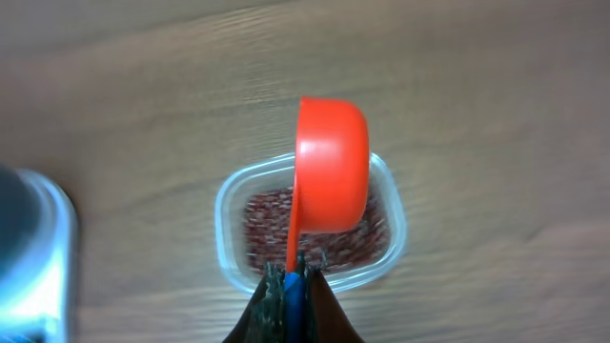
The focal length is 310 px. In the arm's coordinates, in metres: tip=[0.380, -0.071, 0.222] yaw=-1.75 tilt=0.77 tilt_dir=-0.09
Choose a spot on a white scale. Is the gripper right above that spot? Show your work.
White scale: pixel (34, 285)
Where the gripper would land: (324, 281)
Gap right in the picture: about -0.292 m
Gap up in the picture: about -0.006 m
Picture right, in the arm's axes = (cos(yaw), sin(yaw)) = (cos(-1.75), sin(-1.75)) = (-0.178, -0.984)
Picture up, in the arm's axes = (-sin(yaw), cos(yaw)) = (0.984, -0.178)
Move = gap right * picture right + gap up * picture up = -0.292 * (-0.178, -0.984) + (-0.006) * (0.984, -0.178) = (0.046, 0.288) m
Goal = tip + move = (0.380, -0.071) + (0.046, 0.288) = (0.426, 0.217) m
Length of the move = sqrt(0.046^2 + 0.288^2) = 0.292 m
Lined up (within 0.02 m)? 0.292 >= 0.02, so no
